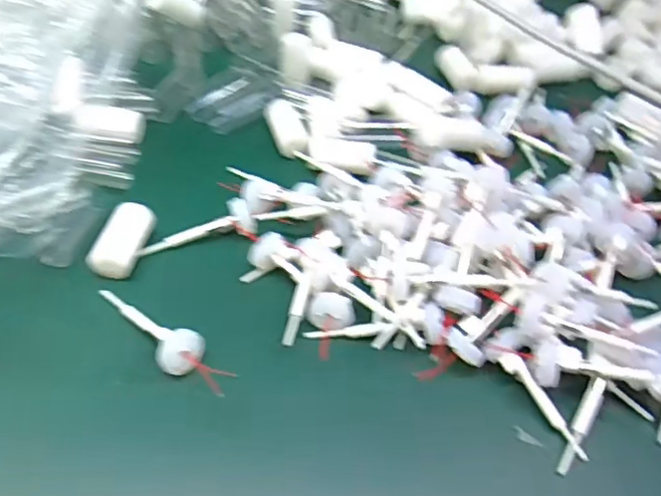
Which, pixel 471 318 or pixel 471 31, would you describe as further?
pixel 471 31

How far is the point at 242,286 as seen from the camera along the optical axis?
0.317 metres

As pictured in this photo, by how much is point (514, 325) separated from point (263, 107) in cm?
23.1

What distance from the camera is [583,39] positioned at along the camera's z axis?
0.510 m

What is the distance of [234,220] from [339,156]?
0.084 metres

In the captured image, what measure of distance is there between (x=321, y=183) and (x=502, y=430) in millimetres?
168

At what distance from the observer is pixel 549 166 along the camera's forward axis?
0.406 meters

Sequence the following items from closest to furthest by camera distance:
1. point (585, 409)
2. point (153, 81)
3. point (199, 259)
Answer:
point (585, 409) < point (199, 259) < point (153, 81)

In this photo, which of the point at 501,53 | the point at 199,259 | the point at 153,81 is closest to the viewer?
the point at 199,259

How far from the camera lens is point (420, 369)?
287 mm

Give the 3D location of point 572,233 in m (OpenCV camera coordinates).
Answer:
(0.129, -0.008, 0.327)

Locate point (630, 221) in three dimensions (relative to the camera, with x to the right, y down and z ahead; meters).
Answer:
(0.170, -0.015, 0.348)

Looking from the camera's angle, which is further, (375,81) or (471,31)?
(471,31)

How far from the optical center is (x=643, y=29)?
528mm

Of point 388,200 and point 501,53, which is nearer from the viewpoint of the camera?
point 388,200

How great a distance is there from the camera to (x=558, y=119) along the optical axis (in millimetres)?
423

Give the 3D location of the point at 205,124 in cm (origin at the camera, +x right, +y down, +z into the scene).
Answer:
(-8.7, -8.6, 41.0)

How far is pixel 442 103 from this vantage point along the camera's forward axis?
0.429 metres

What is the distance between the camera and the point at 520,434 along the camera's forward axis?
0.275 metres

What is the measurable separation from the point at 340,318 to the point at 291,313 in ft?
0.082

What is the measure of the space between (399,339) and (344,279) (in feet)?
0.133

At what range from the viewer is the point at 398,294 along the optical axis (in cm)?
29.9

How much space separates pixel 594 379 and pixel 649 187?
0.162 metres
